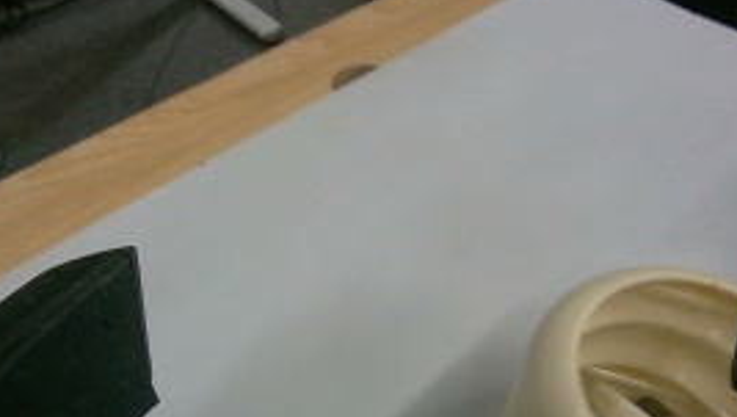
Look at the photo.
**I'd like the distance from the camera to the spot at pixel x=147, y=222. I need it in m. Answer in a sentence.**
In camera coordinates, the spot at pixel x=147, y=222 has a depth of 0.349 m.

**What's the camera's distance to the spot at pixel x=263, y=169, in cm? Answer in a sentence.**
The spot at pixel x=263, y=169 appears at a camera distance of 37.8 cm.

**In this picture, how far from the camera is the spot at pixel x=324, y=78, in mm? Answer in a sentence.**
The distance between the lens and the spot at pixel x=324, y=78 is 478 mm.

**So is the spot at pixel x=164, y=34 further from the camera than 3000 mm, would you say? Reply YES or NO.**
NO.

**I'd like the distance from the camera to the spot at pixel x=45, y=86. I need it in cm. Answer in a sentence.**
In this image, the depth of the spot at pixel x=45, y=86 is roughly 151.1 cm.

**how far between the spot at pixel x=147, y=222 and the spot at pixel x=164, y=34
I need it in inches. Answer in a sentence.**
The spot at pixel x=147, y=222 and the spot at pixel x=164, y=34 sit about 57.9 in from each other.

